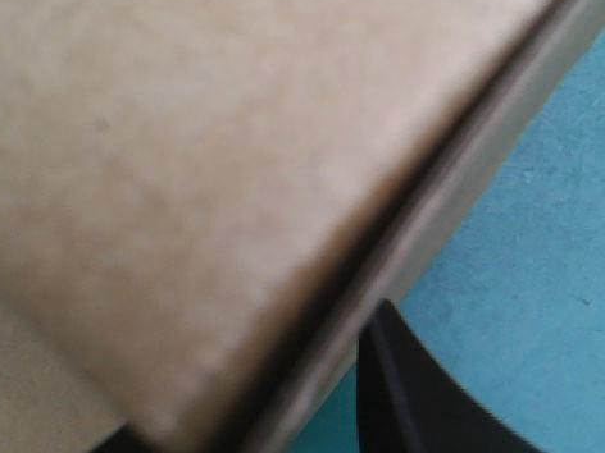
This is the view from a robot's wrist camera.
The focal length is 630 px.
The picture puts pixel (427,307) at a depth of 8.9 inches.
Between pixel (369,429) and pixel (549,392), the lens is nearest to pixel (369,429).
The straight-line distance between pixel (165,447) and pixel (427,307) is 6.4 inches.
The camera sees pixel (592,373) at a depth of 8.8 inches.
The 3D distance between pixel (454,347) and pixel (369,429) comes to 5.1 inches.
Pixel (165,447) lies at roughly 2.9 inches from the camera.
